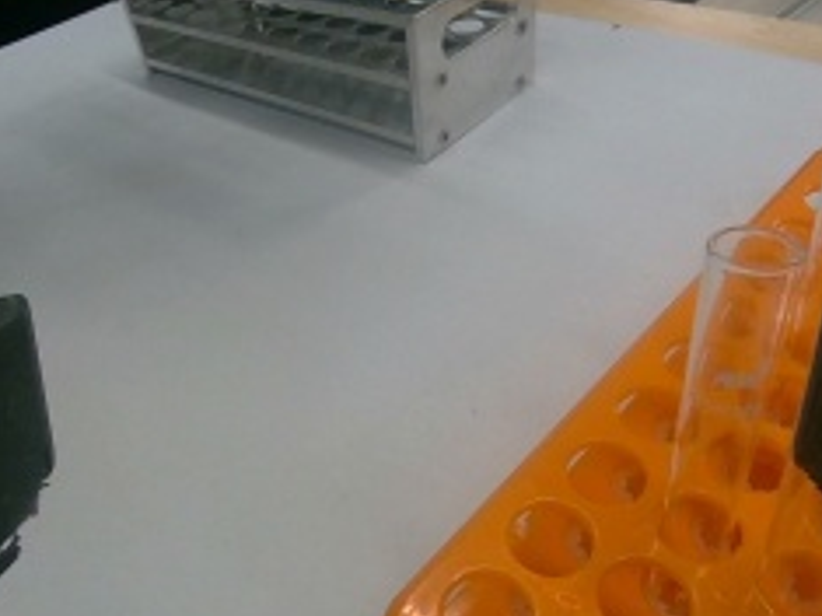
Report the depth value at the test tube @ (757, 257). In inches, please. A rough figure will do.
5
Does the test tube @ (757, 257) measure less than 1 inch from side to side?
Yes
